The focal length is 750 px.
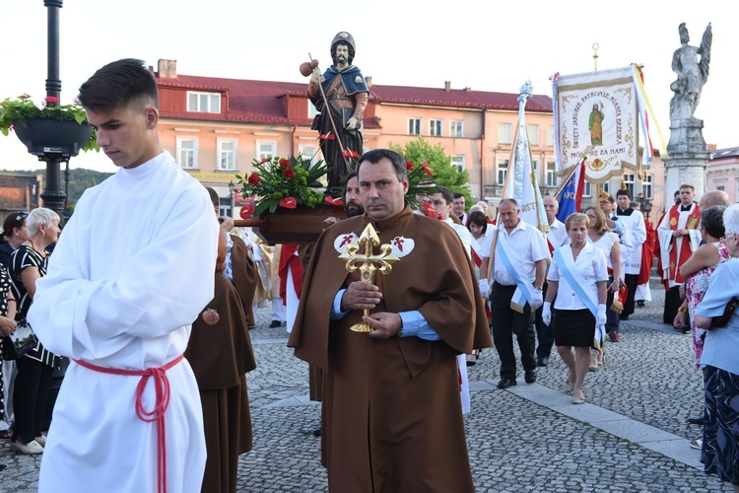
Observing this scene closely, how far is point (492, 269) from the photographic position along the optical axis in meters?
9.09

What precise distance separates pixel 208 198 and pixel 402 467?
1883 mm

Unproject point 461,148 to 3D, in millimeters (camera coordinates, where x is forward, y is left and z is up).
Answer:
(50594, -6235, 6635)

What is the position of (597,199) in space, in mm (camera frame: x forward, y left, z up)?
(11641, -3552, 729)

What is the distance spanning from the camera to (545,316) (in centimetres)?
885

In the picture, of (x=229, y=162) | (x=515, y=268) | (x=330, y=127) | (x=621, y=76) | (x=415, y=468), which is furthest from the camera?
(x=229, y=162)

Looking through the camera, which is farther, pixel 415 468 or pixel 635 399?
pixel 635 399

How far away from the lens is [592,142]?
44.8 feet

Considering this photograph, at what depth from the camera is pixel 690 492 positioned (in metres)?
4.94

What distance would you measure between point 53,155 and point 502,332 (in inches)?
201

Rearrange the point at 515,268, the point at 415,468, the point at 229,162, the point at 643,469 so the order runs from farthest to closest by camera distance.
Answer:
the point at 229,162 → the point at 515,268 → the point at 643,469 → the point at 415,468

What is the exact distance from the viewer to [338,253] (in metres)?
4.09

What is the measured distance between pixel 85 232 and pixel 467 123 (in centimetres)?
4918

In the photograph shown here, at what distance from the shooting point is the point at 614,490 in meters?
4.95

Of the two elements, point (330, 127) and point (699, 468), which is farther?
point (330, 127)

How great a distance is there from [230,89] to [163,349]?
4562cm

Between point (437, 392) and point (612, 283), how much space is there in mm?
6621

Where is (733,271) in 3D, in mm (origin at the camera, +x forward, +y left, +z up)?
(4535, -2209, -152)

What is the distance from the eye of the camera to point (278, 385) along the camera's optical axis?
8.48 metres

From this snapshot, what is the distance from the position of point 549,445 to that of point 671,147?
17677mm

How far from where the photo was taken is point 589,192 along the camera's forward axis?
174 feet

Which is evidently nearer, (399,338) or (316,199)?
(399,338)

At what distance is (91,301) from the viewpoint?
2.37 m
